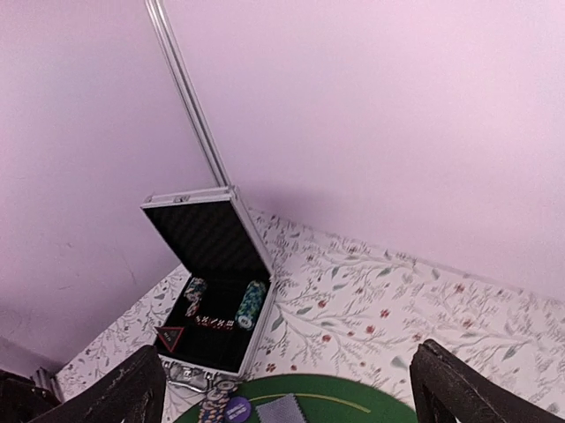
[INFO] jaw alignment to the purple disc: 71 millimetres to the left, 359 millimetres down
